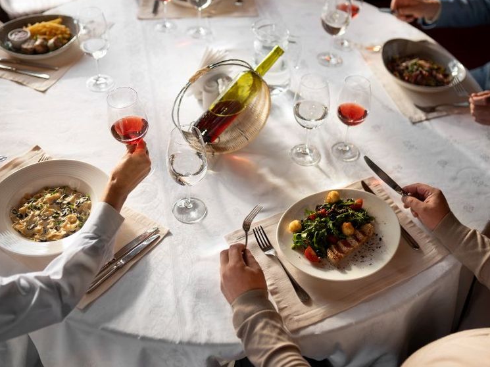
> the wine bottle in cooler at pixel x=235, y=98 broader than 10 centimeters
no
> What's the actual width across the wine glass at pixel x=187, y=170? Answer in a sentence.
It measures about 8 centimeters.
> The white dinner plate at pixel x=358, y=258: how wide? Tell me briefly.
roughly 25 centimeters
